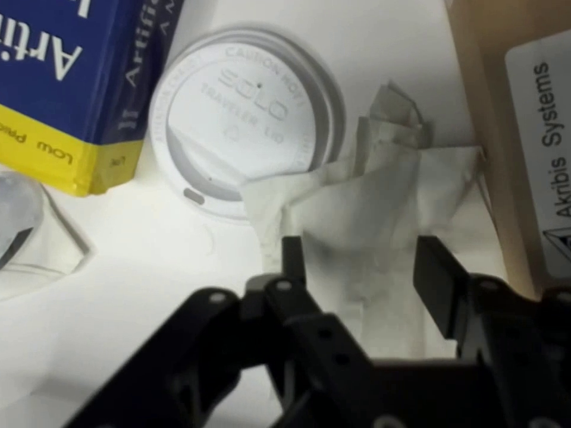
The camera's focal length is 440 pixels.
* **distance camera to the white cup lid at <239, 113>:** 19 cm
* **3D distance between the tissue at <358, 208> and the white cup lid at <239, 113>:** 7 cm
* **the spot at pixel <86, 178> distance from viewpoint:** 18 cm
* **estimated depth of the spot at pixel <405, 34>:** 18 cm
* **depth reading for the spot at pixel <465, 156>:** 17 cm
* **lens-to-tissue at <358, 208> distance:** 18 cm
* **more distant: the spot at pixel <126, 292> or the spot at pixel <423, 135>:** The spot at pixel <126, 292>
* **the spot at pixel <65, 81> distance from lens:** 17 cm
